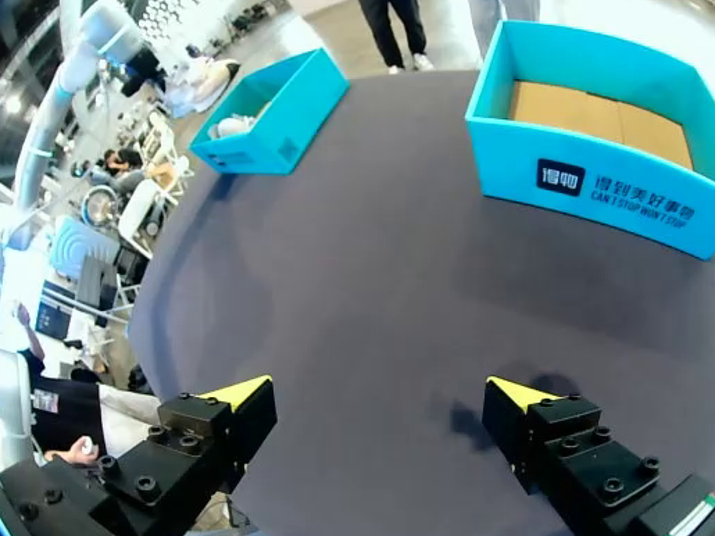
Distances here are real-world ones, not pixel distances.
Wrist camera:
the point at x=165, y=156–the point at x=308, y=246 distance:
2654 mm.
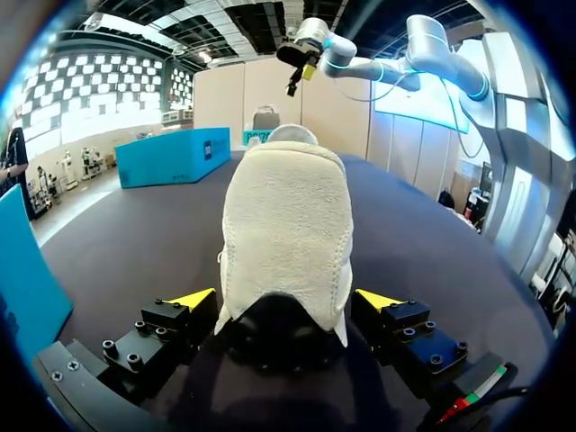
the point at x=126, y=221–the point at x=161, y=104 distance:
6571 mm.
